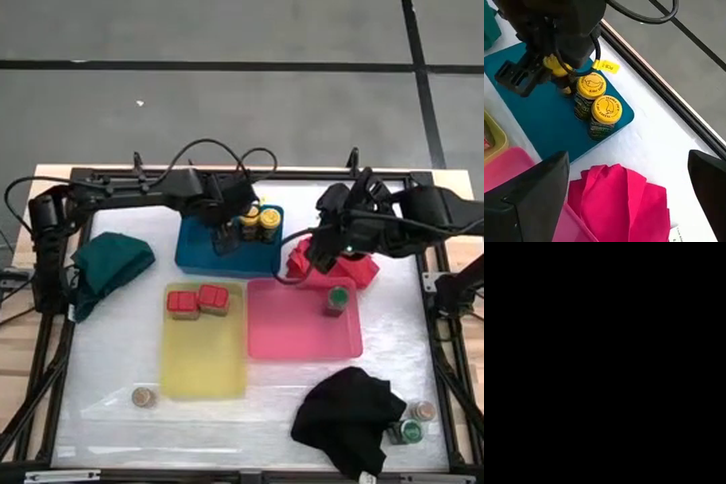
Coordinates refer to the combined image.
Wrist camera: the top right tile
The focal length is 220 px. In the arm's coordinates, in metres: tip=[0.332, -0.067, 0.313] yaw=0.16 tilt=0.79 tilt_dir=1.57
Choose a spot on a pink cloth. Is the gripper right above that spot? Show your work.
Pink cloth: at (620, 191)
Going straight down, the gripper lands at: (587, 201)
Gap right in the image ~ 0.056 m
Gap up in the image ~ 0.017 m
Image right, in the arm's axes = (cos(yaw), sin(yaw)) = (cos(0.16), sin(0.16)) = (0.987, 0.159)
Image up, in the arm's axes = (-sin(yaw), cos(yaw)) = (-0.159, 0.987)
Move = gap right * image right + gap up * image up = 0.056 * (0.987, 0.159) + 0.017 * (-0.159, 0.987) = (0.053, 0.026) m
New position = tip + move = (0.332, -0.067) + (0.053, 0.026) = (0.385, -0.041) m
Distance to move = sqrt(0.053**2 + 0.026**2) = 0.059 m
Lined up (within 0.02 m)? 0.059 >= 0.02, so no
